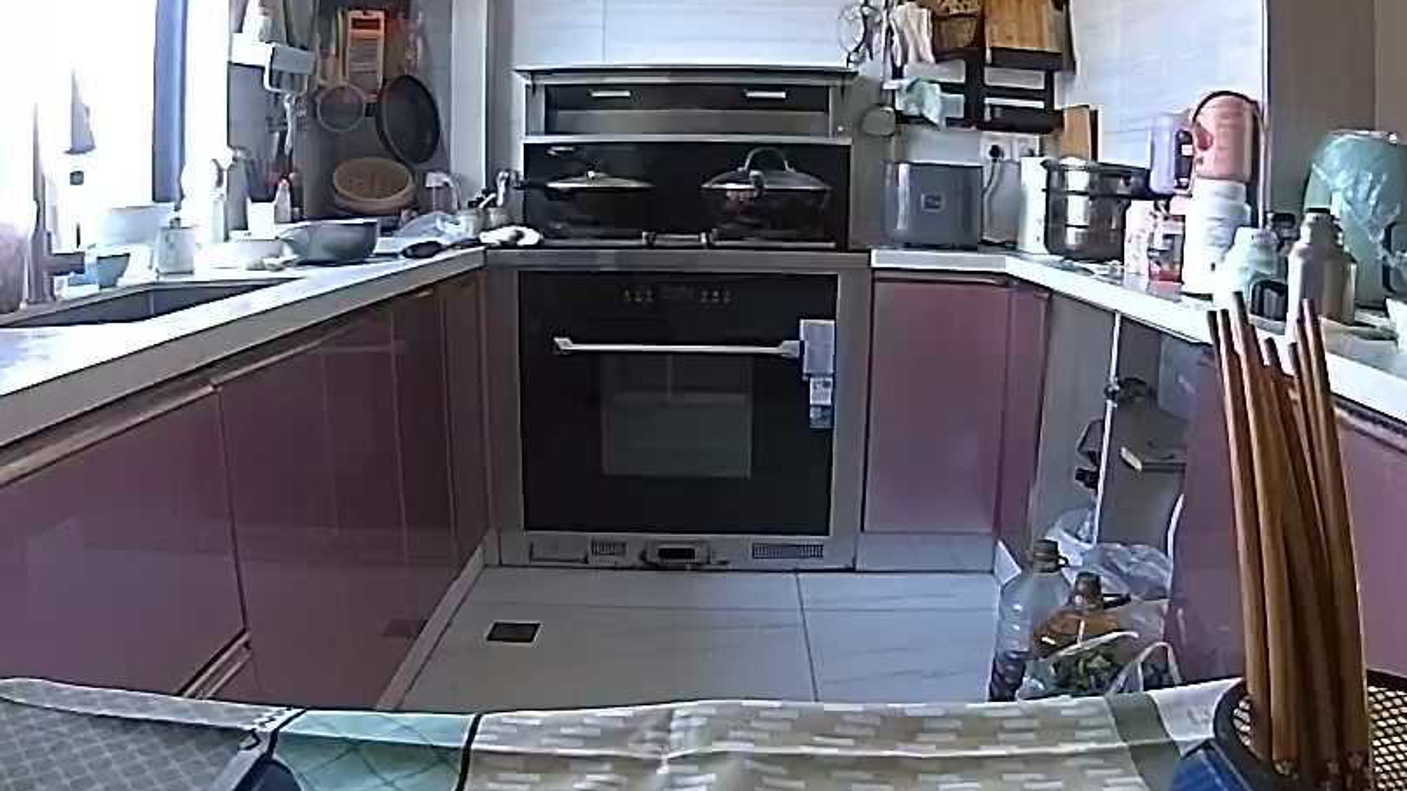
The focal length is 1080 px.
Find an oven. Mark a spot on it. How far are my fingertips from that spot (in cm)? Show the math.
Where the fingertips would meet: pixel (732, 733), depth: about 13.1 cm
Oven: pixel (672, 397), depth: about 254.7 cm
Forward = object depth - fingertip depth = 254.7 - 13.1 = 241.6 cm
Right of the fingertips: about -14.5 cm
Down from the fingertips: about -16.6 cm
Total distance = sqrt(forward^2 + right^2 + down^2) = sqrt(241.6^2 + (-14.5)^2 + (-16.6)^2) = 242.6 cm
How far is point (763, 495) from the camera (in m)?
2.612
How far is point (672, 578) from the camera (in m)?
2.594
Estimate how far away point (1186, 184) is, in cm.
193.0
